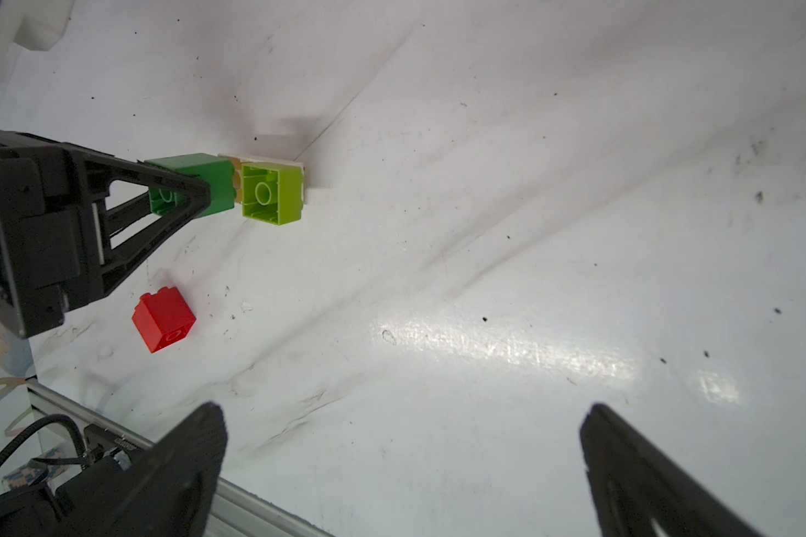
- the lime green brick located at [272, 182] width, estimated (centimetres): 4
